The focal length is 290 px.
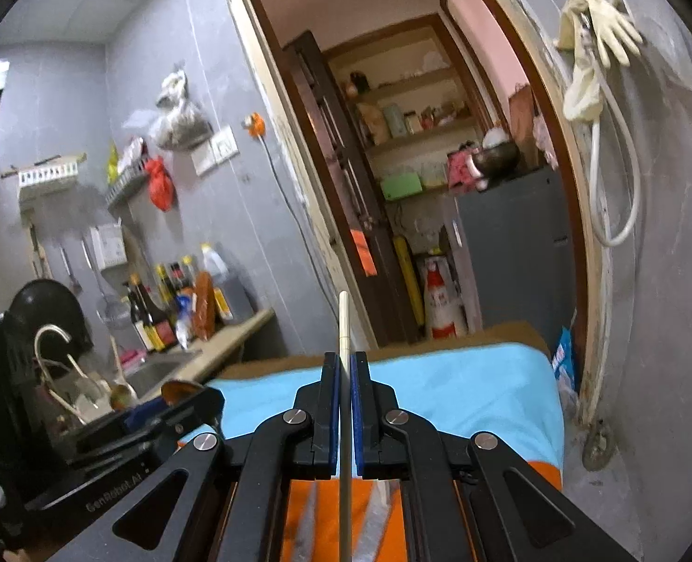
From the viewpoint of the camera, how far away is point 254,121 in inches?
25.78

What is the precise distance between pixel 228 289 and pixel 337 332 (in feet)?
1.11

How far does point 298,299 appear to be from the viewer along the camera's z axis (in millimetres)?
823

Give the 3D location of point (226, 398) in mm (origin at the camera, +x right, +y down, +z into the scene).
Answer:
(-175, 173, 373)

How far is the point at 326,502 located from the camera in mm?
194

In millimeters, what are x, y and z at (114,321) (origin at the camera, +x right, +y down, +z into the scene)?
(-829, 143, 781)

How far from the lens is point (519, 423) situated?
197 millimetres

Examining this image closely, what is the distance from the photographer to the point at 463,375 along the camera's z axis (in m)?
0.28

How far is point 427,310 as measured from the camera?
1721 mm

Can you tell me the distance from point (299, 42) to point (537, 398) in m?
1.88

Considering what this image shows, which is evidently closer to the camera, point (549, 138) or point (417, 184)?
point (549, 138)

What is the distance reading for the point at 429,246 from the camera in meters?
1.85

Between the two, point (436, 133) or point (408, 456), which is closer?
point (408, 456)

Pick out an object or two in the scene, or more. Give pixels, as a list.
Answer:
- chopstick [343,328]

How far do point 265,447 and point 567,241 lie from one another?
1.21m

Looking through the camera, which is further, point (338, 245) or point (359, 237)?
point (359, 237)

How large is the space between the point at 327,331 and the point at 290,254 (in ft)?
0.81

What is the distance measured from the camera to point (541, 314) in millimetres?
980
